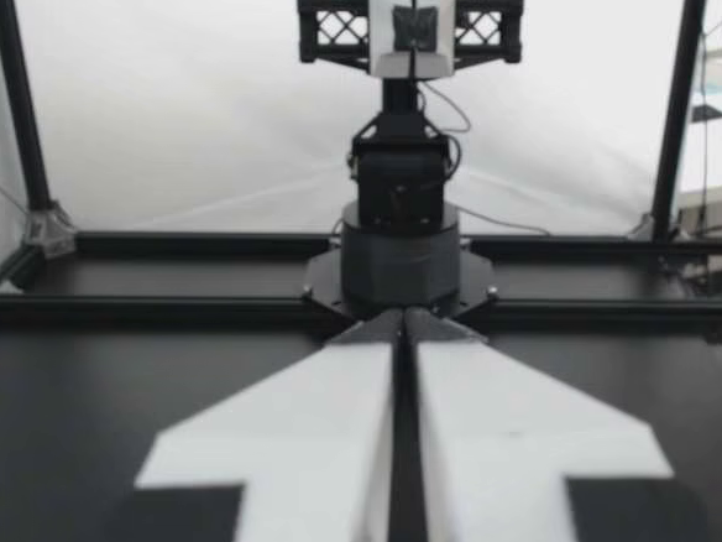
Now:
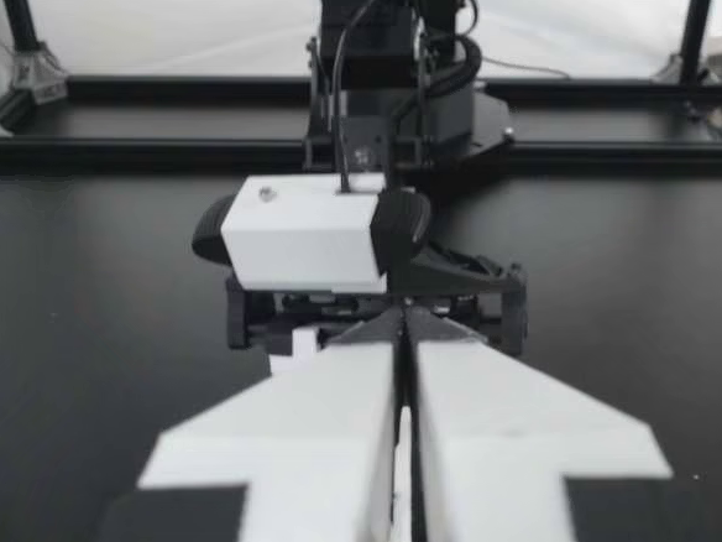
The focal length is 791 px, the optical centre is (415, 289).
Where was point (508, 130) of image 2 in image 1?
[492, 289]
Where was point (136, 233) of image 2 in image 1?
[137, 392]
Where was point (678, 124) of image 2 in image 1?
[652, 281]
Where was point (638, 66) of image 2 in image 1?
[613, 223]
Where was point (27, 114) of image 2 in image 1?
[37, 272]
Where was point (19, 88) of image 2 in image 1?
[30, 244]
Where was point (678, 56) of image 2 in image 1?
[650, 215]
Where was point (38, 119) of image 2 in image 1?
[47, 276]
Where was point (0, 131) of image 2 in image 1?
[11, 289]
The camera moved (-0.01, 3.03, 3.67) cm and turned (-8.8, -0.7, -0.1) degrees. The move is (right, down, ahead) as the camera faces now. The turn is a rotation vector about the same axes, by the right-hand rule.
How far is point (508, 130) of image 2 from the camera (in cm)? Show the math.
Same point in image 1: (492, 289)
Lens distortion: small
Corrected for the turn = (492, 289) rotated by (8.8, 0.7, 0.1) degrees = (503, 167)
Disparity in y = 167 - 130 = 37 px
Pixels from centre = 167 - 289 = -122 px
Depth = (focal length * move down - pixels from centre * move ahead) / disparity = (791 * 3.03 - (-122) * 3.67) / 37 = (2396.73 - (-447.74)) / 37 = 2844.47 / 37 = 76.9 cm
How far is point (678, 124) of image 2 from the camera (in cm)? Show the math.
Same point in image 1: (652, 281)
Lens distortion: small
Corrected for the turn = (652, 281) rotated by (8.8, 0.7, 0.1) degrees = (666, 159)
Disparity in y = 159 - 124 = 35 px
Pixels from centre = 159 - 289 = -130 px
Depth = (focal length * move down - pixels from centre * move ahead) / disparity = (791 * 3.03 - (-130) * 3.67) / 35 = (2396.73 - (-477.1)) / 35 = 2873.83 / 35 = 82.1 cm
